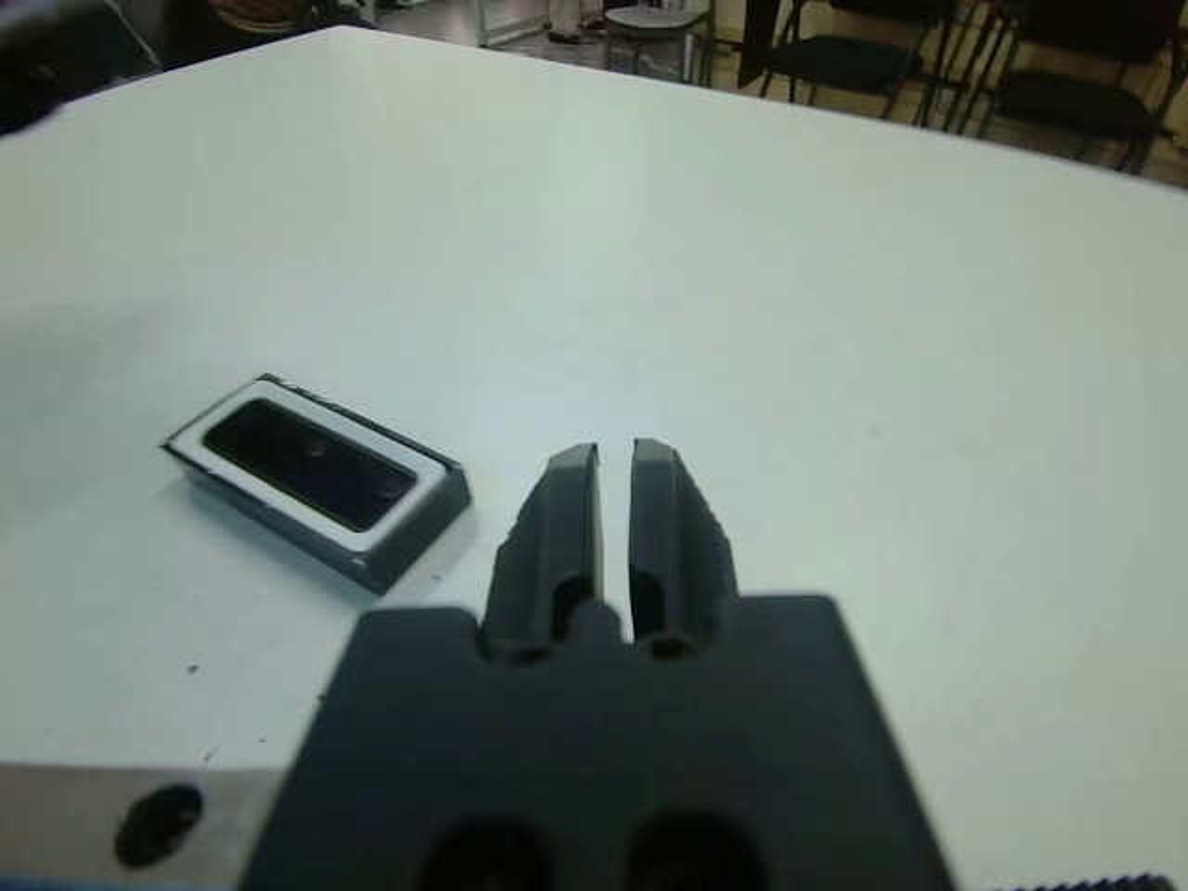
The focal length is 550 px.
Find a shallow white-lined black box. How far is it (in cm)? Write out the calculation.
Position in the image: (357, 492)
Edge pixels: (281, 533), (352, 413)
Size in pixels = √((352 - 281)² + (533 - 413)²) = 139 px
Real size ≈ 5.2 cm
Distance from the camera = focal length × real size / size in pixels = 550 × 5.2 / 139 = 20.6 cm
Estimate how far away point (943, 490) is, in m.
0.22
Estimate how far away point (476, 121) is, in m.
0.52
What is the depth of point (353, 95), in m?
0.57
